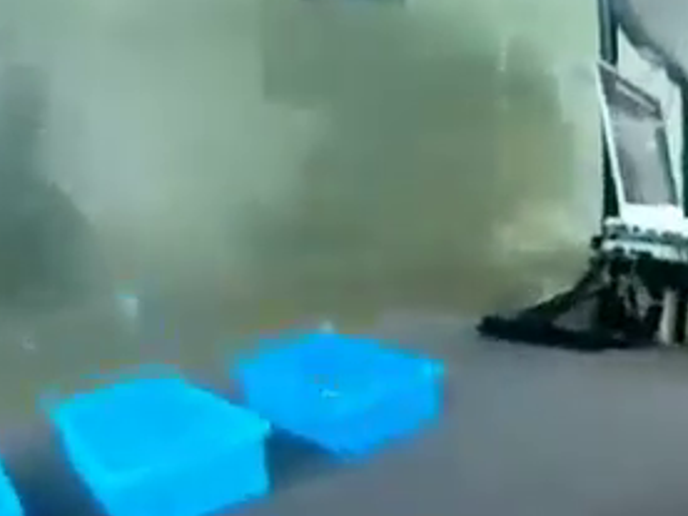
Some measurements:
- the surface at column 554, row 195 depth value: 44.2 inches
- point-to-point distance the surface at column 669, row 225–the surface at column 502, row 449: 16.8 inches
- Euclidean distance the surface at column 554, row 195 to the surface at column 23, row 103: 41.1 inches
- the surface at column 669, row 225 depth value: 23.6 inches
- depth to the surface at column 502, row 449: 14.7 inches
